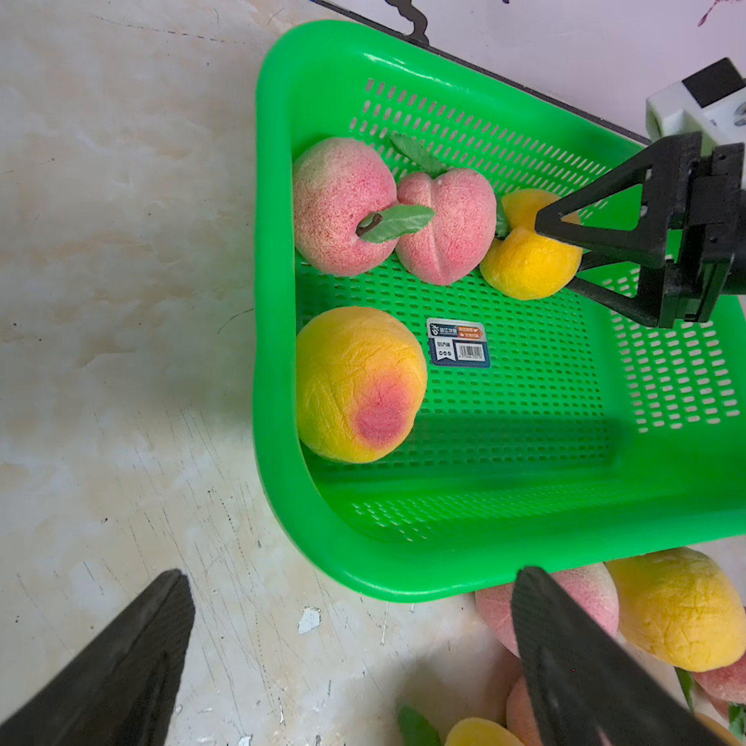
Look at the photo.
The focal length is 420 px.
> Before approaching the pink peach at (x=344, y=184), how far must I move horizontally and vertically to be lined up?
Shift 0.0 inches left and 2.6 inches up.
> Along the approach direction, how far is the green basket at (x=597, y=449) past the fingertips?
Roughly 8.5 inches.
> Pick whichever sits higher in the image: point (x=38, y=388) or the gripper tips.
Point (x=38, y=388) is higher in the image.
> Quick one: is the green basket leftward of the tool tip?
no
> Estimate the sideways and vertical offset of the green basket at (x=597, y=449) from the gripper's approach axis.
It's 8.3 inches right and 5.2 inches down.
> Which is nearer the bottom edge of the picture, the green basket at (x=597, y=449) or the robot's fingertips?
The robot's fingertips are closer to the bottom edge than the green basket at (x=597, y=449).
